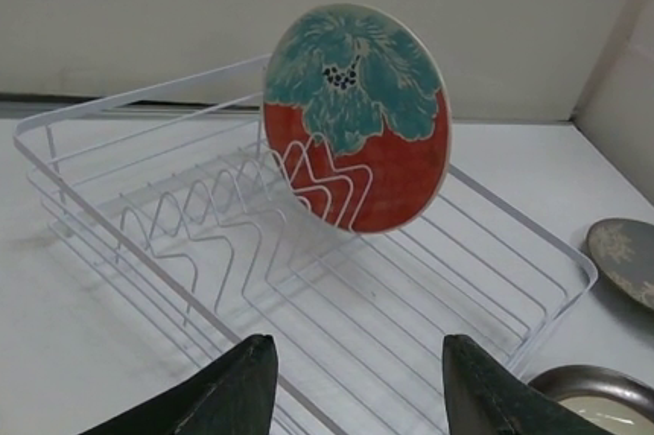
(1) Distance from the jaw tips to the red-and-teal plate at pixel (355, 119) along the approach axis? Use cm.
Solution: 38.0 centimetres
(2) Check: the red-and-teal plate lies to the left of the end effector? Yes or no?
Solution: yes
